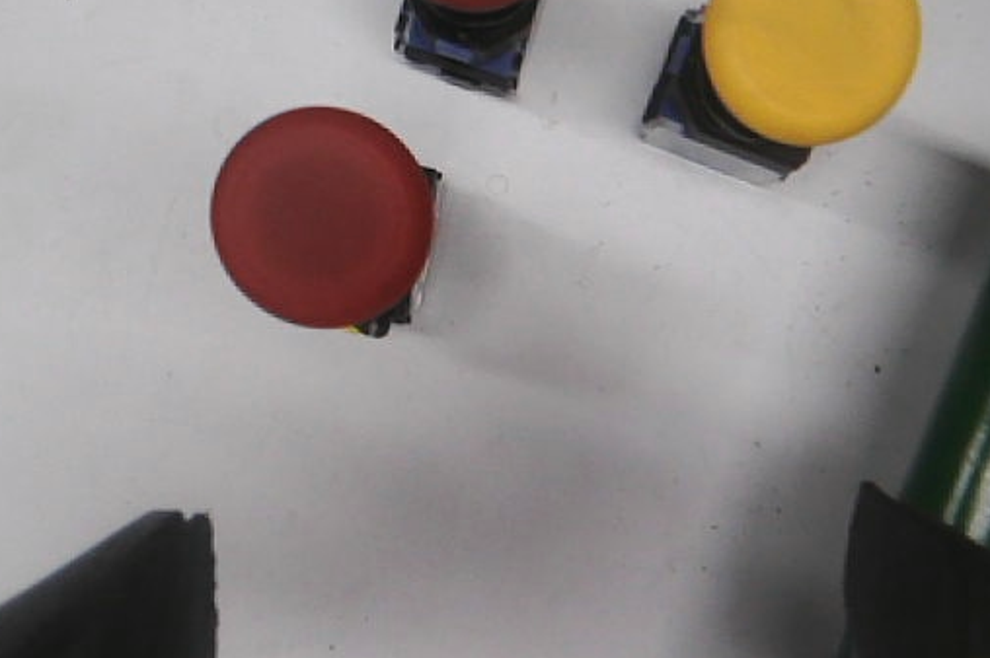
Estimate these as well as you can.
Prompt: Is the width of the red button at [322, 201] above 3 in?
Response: no

